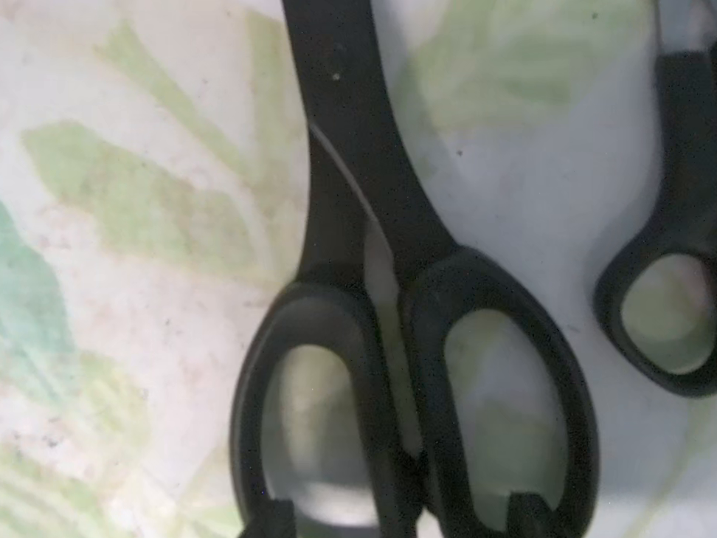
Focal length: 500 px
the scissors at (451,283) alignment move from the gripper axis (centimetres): right: 1.2, up: 3.8
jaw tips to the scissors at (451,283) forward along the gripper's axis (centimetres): 1.6
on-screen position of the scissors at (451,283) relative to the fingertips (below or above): above
